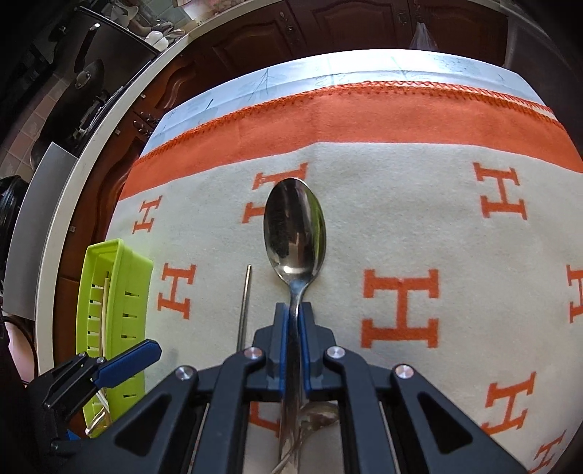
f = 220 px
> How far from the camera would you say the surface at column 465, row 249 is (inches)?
4.2 inches.
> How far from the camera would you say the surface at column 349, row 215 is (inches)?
5.4 inches.
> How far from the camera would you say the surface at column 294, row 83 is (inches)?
8.4 inches.
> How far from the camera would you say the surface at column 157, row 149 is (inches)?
10.6 inches.
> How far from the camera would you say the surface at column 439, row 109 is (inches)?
5.4 inches.
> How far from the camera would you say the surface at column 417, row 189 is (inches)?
5.0 inches.
